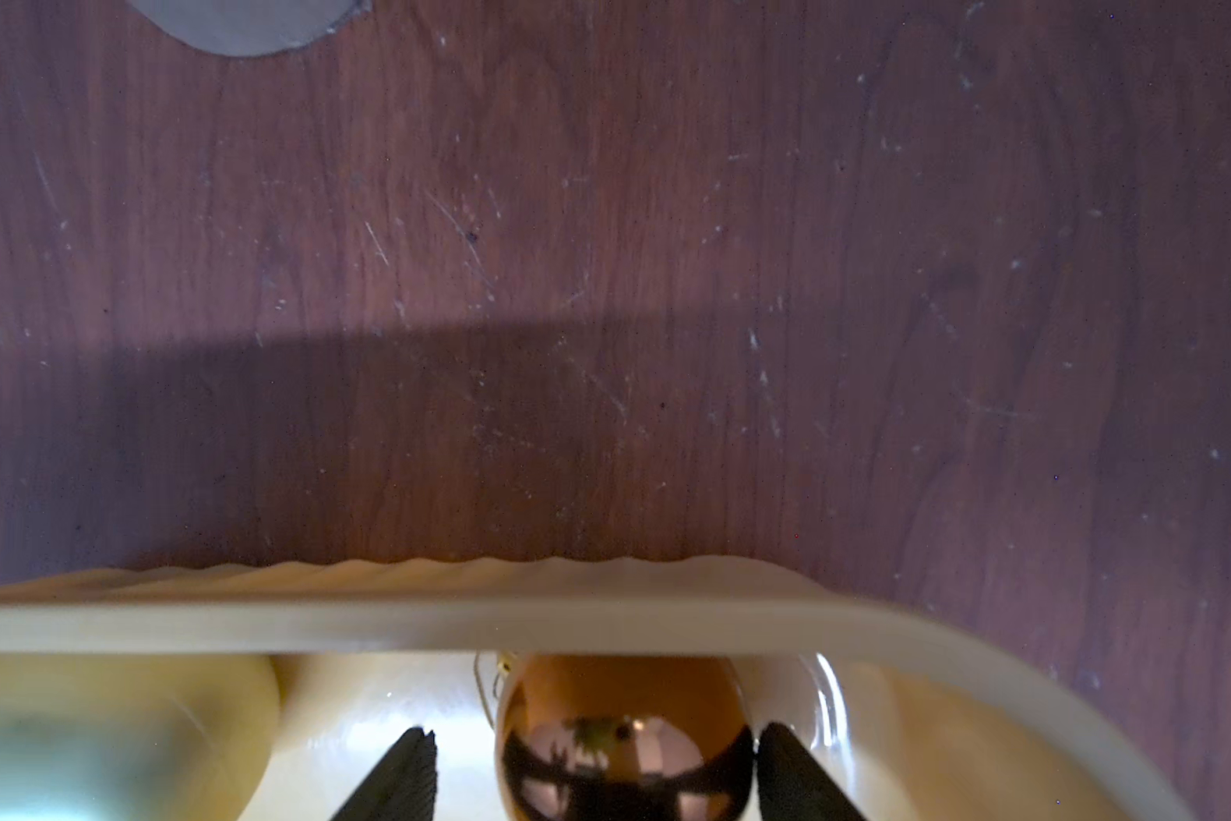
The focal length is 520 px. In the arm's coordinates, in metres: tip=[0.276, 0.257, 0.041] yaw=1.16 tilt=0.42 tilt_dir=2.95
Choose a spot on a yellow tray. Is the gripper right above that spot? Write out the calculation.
Yellow tray: at (442, 629)
Going straight down, the gripper lands at: (601, 758)
Error right in the image ~ -0.016 m
Error up in the image ~ 0.034 m
Image right, in the arm's axes = (cos(yaw), sin(yaw)) = (cos(1.16), sin(1.16)) = (0.399, 0.917)
Image up, in the arm's axes = (-sin(yaw), cos(yaw)) = (-0.917, 0.399)
Move = error right * image right + error up * image up = -0.016 * (0.399, 0.917) + 0.034 * (-0.917, 0.399) = (-0.038, -0.001) m
New position = tip + move = (0.276, 0.257) + (-0.038, -0.001) = (0.238, 0.256) m
Length of the move = sqrt((-0.038)**2 + (-0.001)**2) = 0.038 m
Lined up (within 0.02 m)? 0.038 >= 0.02, so no
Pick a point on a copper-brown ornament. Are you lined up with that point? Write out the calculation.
Copper-brown ornament: at (626, 777)
Going straight down, the gripper lands at: (601, 758)
Error right in the image ~ 0.005 m
Error up in the image ~ 0.009 m (as if seen from straight overhead; perspective puts the point's pixel below the landing spot)
Image right, in the arm's axes = (cos(yaw), sin(yaw)) = (cos(1.16), sin(1.16)) = (0.399, 0.917)
Image up, in the arm's axes = (-sin(yaw), cos(yaw)) = (-0.917, 0.399)
Move = error right * image right + error up * image up = 0.005 * (0.399, 0.917) + 0.009 * (-0.917, 0.399) = (-0.006, 0.008) m
New position = tip + move = (0.276, 0.257) + (-0.006, 0.008) = (0.270, 0.265) m
Length of the move = sqrt((-0.006)**2 + 0.008**2) = 0.010 m
Lined up (within 0.02 m)? 0.010 < 0.02, so yes
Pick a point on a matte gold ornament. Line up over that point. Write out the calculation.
Matte gold ornament: at (71, 786)
Going straight down, the gripper lands at: (601, 758)
Error right in the image ~ -0.090 m
Error up in the image ~ -0.002 m
Image right, in the arm's axes = (cos(yaw), sin(yaw)) = (cos(1.16), sin(1.16)) = (0.399, 0.917)
Image up, in the arm's axes = (-sin(yaw), cos(yaw)) = (-0.917, 0.399)
Move = error right * image right + error up * image up = -0.090 * (0.399, 0.917) + (-0.002) * (-0.917, 0.399) = (-0.034, -0.083) m
New position = tip + move = (0.276, 0.257) + (-0.034, -0.083) = (0.242, 0.174) m
Length of the move = sqrt((-0.034)**2 + (-0.083)**2) = 0.090 m
Already lined up (within 0.02 m)? 0.090 >= 0.02, so no
